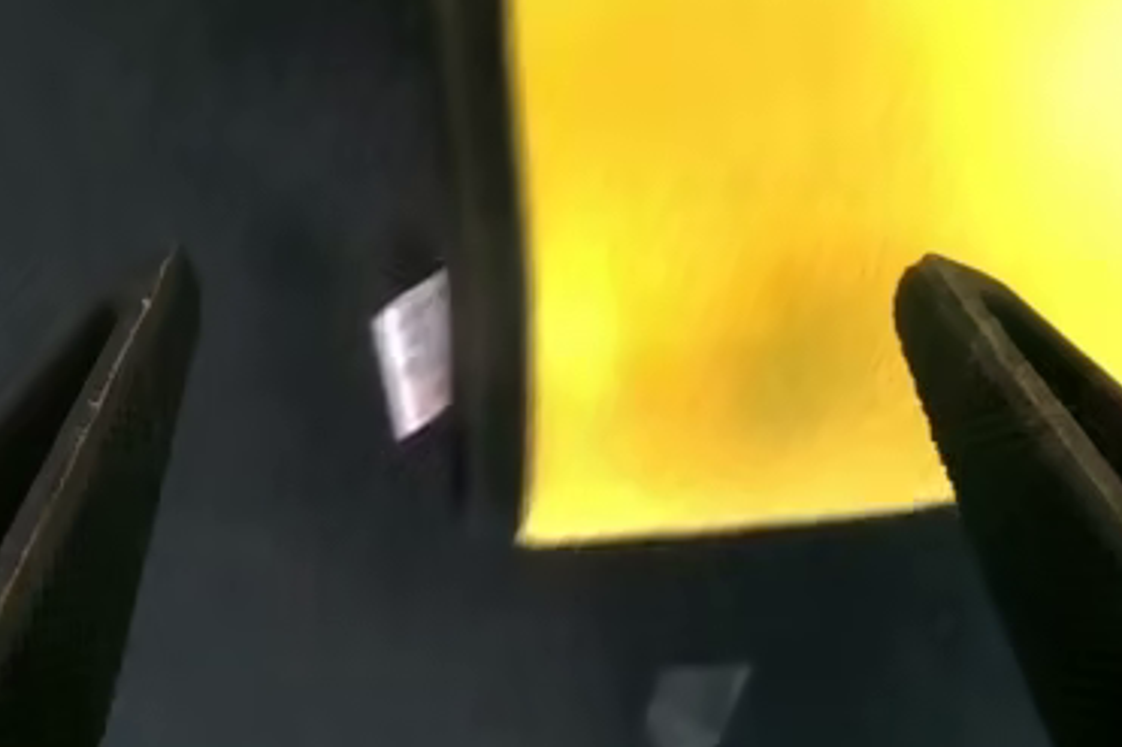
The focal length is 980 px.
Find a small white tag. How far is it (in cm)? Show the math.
Pixel: (412, 322)
Opposite edges: (410, 292), (415, 432)
Apparent span = sqrt((415 - 410)^2 + (432 - 292)^2) = 140 px
Actual span: about 2.6 cm
Distance = focal length * actual span / apparent span = 980 * 2.6 / 140 = 18.2 cm
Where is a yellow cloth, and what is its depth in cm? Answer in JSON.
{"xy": [993, 19], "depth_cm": 15.1}
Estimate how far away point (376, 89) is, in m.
0.16
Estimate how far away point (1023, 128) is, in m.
0.16
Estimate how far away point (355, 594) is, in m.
0.19
